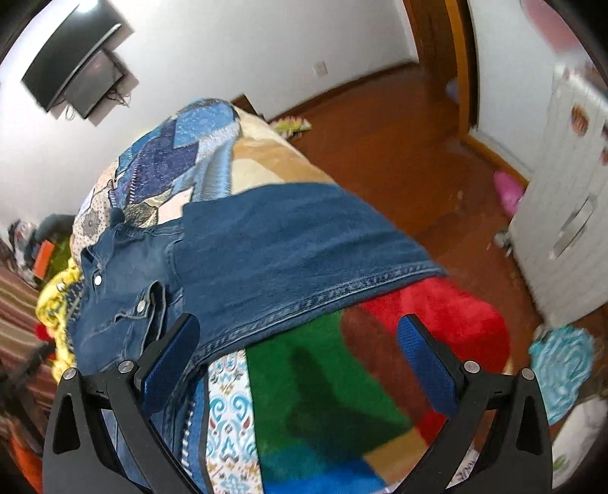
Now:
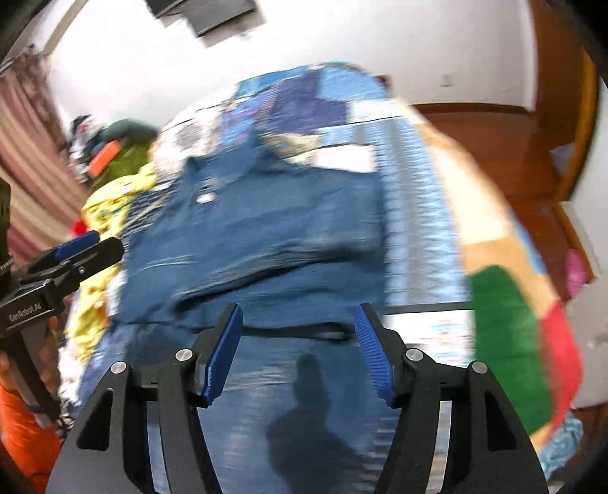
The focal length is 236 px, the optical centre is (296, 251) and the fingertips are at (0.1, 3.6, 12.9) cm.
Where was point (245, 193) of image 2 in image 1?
[116, 268]
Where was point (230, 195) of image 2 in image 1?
[109, 272]
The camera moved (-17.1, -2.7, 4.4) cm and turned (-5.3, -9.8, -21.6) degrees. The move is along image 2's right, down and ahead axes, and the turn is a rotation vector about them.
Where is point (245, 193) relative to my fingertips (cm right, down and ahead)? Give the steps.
Same point in image 1: (116, 268)
Lens distortion: too large to triangulate
Depth: about 33.0 cm
Right of the camera: about -7.4 cm
Down from the camera: about -8.4 cm
From the fingertips = (right, down, depth) - fingertips = (-7.4, -8.4, 33.0) - (0.1, 3.6, 12.9) = (-7.5, -12.0, 20.1) cm
Between the fingers? no
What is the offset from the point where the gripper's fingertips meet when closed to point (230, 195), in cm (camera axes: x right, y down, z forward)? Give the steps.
Same point in image 1: (109, 272)
Lens distortion: too large to triangulate
Depth: about 33.8 cm
Right of the camera: about -9.9 cm
Down from the camera: about -8.5 cm
From the fingertips = (right, down, depth) - fingertips = (-9.9, -8.5, 33.8) - (0.1, 3.6, 12.9) = (-10.0, -12.1, 20.9) cm
Between the fingers? no
